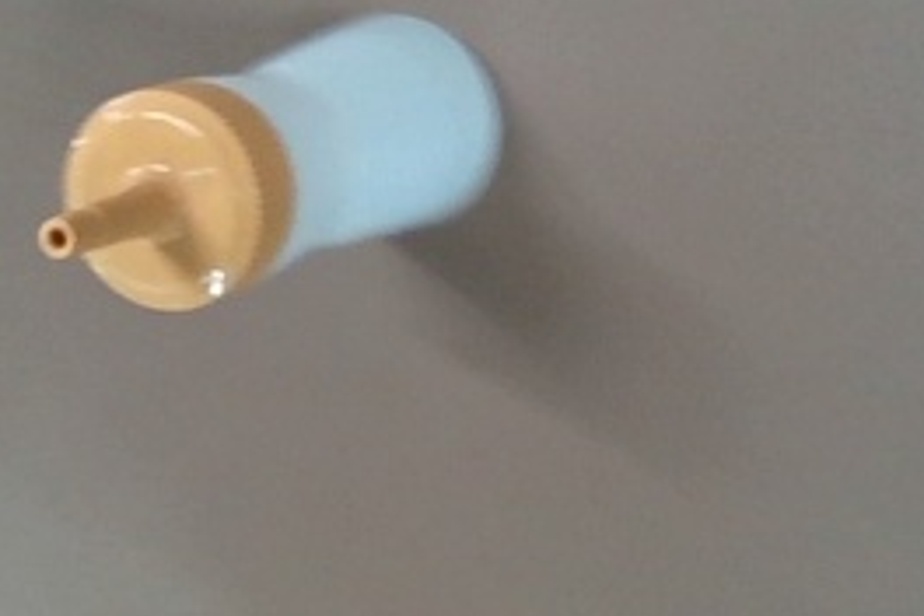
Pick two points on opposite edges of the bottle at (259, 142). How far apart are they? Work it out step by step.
Real size ≈ 4.7 cm
Opposite edges: (237, 75), (297, 258)
Size in the image = √((297 − 237)² + (258 − 75)²) = 193 px
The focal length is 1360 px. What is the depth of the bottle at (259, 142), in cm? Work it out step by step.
Distance = focal length × real size ÷ size in the image = 1360 × 4.7 ÷ 193 = 33.1 cm
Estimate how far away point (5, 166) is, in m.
0.526
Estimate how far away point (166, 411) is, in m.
0.515
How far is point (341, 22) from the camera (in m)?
0.457
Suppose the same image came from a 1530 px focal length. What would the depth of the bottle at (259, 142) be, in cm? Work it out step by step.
Distance = focal length × real size ÷ size in the image = 1530 × 4.7 ÷ 193 = 37.3 cm
